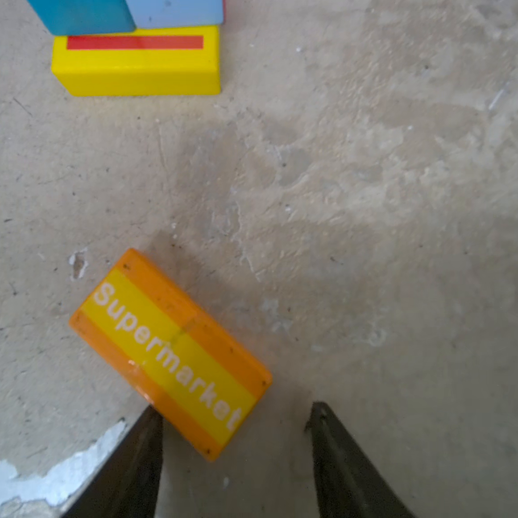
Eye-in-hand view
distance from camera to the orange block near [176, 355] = 8.9 cm
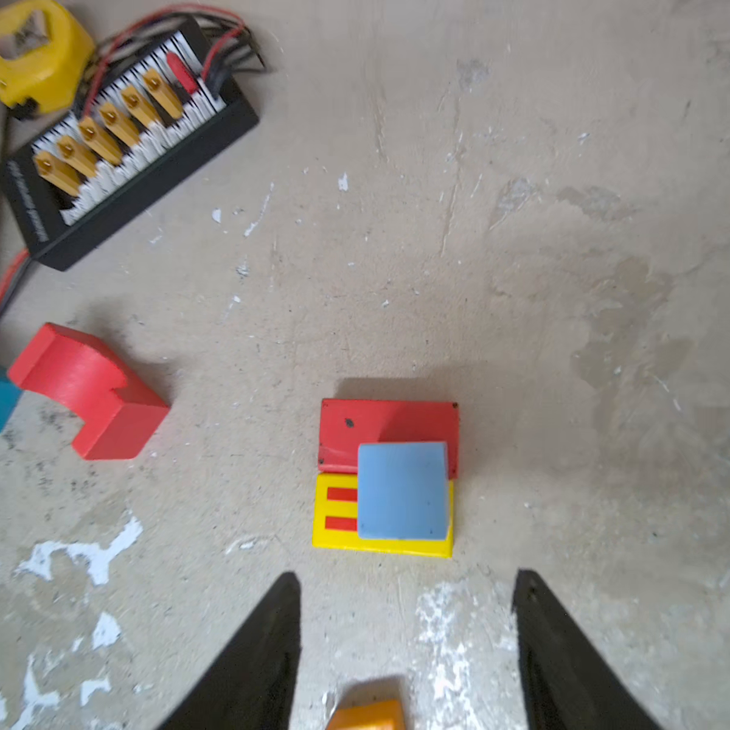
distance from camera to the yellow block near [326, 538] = 17.0 cm
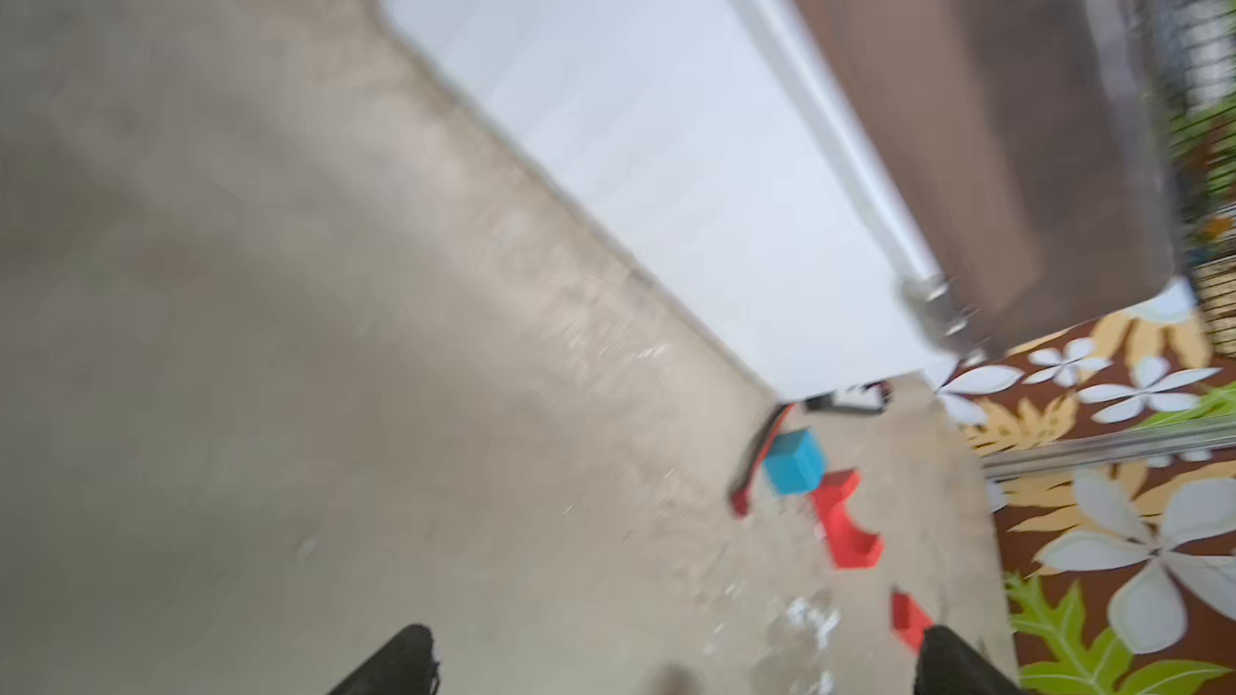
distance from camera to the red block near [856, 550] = 35.9 cm
